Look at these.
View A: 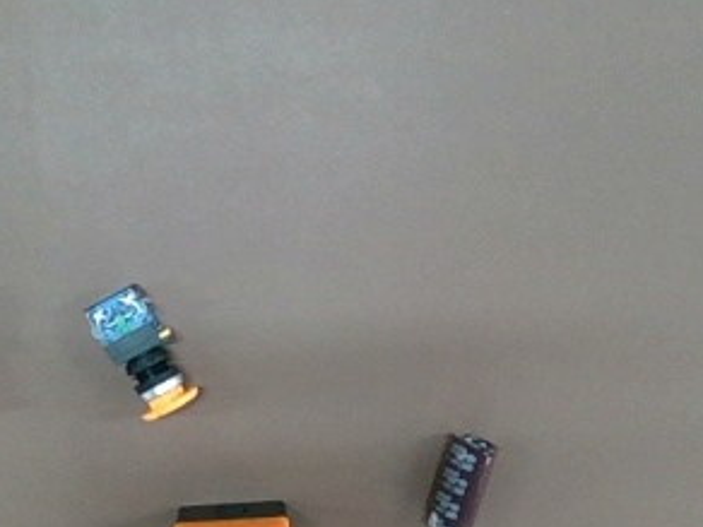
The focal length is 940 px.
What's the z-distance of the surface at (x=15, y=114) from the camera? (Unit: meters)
0.558
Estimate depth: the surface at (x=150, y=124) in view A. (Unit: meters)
0.567
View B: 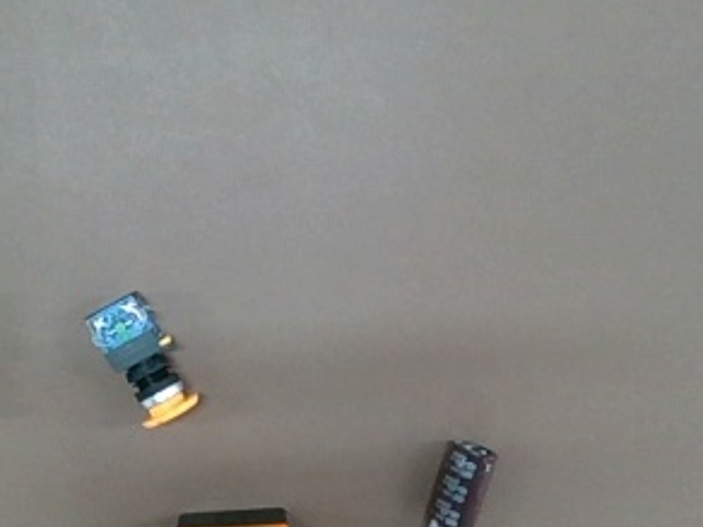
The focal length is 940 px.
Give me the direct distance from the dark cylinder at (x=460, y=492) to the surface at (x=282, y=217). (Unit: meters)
0.206
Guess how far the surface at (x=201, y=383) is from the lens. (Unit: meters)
0.585
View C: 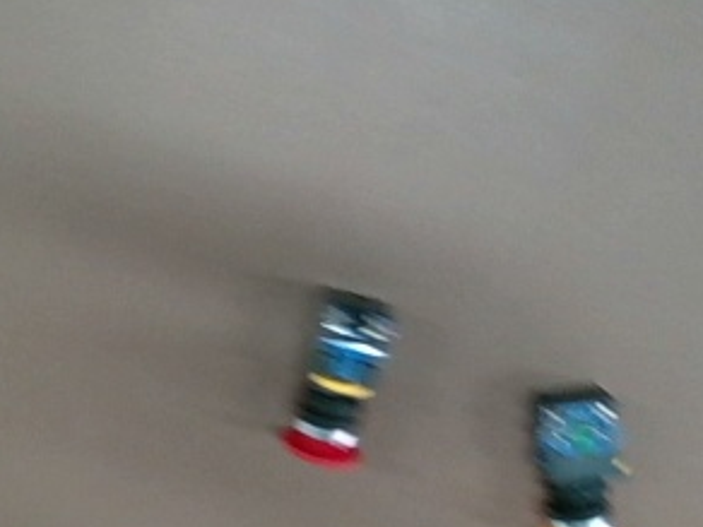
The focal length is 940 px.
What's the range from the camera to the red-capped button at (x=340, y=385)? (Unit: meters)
0.417
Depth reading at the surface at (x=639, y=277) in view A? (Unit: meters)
0.611
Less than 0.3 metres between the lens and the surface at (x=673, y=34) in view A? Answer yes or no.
No
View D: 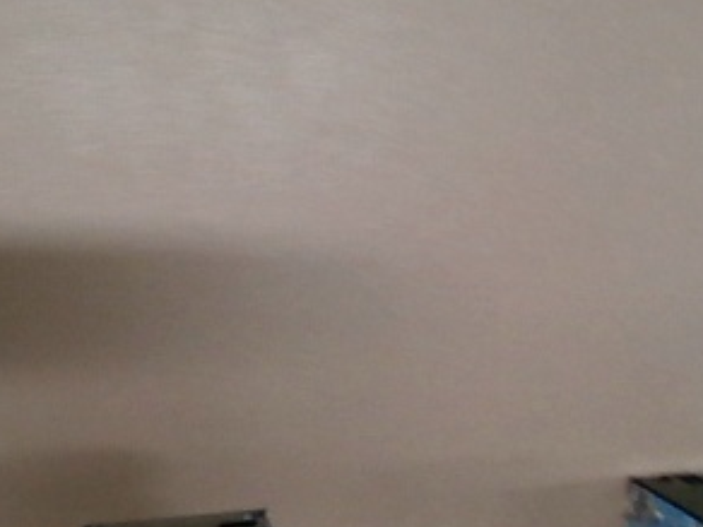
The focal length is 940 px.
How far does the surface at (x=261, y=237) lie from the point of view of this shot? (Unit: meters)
0.222
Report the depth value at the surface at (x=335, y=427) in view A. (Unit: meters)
0.598
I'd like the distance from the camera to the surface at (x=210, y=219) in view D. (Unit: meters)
0.219
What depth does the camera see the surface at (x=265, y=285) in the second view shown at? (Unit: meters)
0.585
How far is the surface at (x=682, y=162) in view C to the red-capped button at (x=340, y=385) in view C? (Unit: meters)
0.185
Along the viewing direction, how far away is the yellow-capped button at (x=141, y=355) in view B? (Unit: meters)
0.556
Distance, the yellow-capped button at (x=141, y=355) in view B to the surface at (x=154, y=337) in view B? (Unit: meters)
0.014
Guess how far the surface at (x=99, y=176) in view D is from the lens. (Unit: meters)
0.211
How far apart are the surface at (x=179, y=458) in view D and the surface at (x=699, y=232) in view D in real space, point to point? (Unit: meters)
0.145
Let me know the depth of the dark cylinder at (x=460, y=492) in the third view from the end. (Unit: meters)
0.586
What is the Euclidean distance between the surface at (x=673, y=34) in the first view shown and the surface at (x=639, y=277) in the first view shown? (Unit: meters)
0.148
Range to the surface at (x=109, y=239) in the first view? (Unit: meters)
0.571
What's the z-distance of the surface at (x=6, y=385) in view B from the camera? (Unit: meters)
0.571
